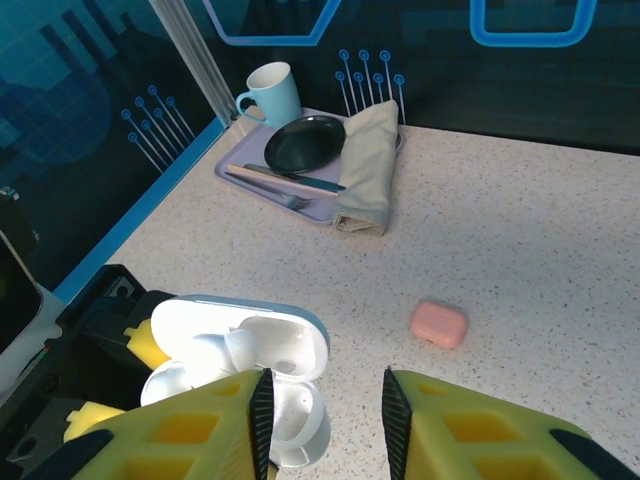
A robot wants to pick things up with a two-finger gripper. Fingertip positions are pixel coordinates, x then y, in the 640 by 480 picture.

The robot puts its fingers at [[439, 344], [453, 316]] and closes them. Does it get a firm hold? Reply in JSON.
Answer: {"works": false, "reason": "too_narrow"}

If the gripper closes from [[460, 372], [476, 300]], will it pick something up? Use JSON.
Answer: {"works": false, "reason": "slips"}

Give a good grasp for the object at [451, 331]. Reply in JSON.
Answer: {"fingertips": [[427, 352], [448, 303]]}

